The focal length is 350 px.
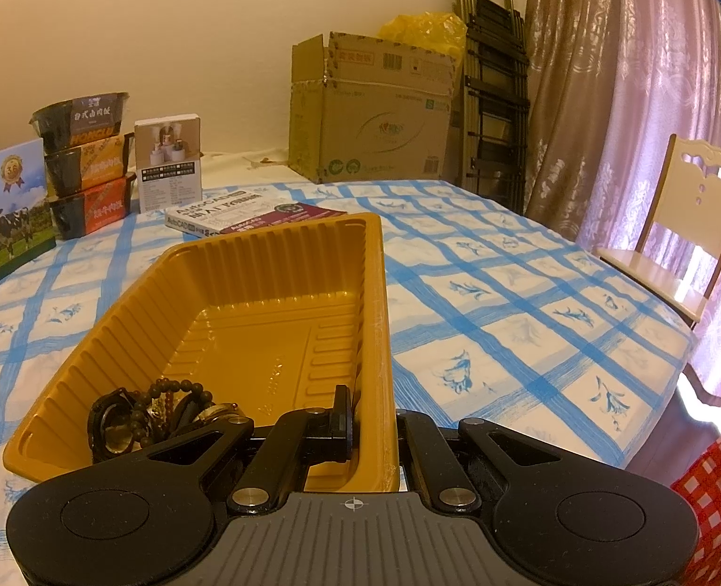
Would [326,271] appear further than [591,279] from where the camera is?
No

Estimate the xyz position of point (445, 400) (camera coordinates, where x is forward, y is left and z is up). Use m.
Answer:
(0.256, -0.065, -0.082)

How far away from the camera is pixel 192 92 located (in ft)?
3.205

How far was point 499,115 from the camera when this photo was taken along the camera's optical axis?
1446 mm

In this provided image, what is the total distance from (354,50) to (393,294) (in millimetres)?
665

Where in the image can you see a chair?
(674, 219)

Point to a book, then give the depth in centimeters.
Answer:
(241, 216), 52.1 centimeters

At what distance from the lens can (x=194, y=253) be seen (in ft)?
1.016

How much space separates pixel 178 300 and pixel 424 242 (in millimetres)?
378

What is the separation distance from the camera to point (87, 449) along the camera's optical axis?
5.47 inches

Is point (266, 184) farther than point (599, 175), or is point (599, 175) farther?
point (599, 175)

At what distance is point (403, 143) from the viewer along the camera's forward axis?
0.896 m

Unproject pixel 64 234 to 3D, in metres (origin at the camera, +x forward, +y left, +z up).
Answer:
(0.462, 0.529, 0.114)

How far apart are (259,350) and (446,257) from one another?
0.342 m

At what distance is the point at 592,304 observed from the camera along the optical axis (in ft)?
1.409

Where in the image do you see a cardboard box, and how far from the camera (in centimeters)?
(373, 107), 80.4 centimeters

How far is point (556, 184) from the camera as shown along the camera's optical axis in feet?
4.803

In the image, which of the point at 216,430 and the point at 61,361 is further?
the point at 61,361

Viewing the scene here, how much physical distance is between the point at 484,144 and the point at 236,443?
167.2cm

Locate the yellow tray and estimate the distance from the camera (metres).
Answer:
(378, 314), 0.146 metres

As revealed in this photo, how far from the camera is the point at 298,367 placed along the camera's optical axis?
0.222m
